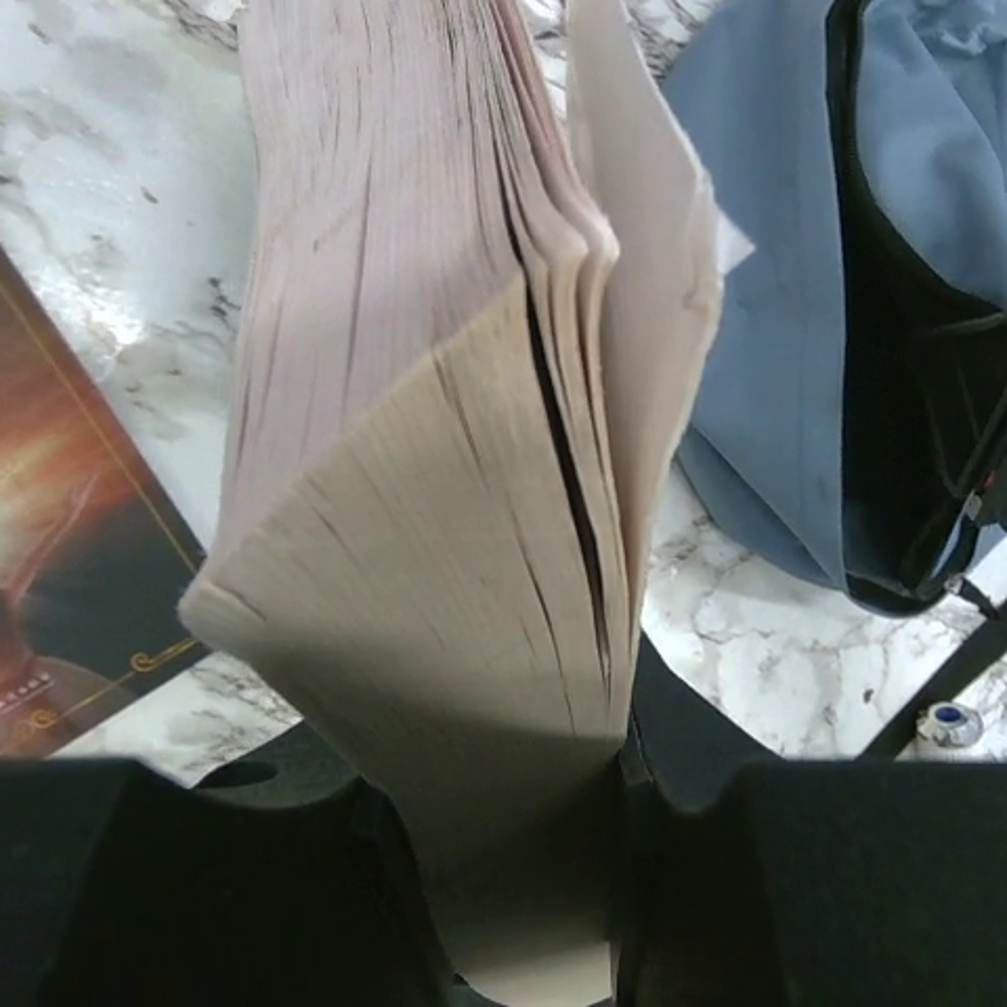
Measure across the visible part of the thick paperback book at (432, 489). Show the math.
True span ~ 3.9 cm
Edges: (225, 468), (651, 513)
Apparent span = sqrt((651 - 225)**2 + (513 - 468)**2) = 428 px
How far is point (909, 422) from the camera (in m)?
0.354
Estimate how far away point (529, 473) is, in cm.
7.1
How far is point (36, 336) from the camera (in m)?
0.257
